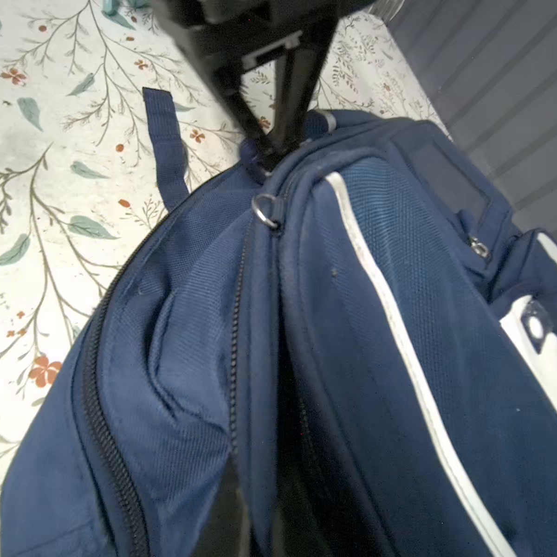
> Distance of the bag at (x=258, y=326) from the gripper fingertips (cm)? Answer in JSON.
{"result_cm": 3.6}
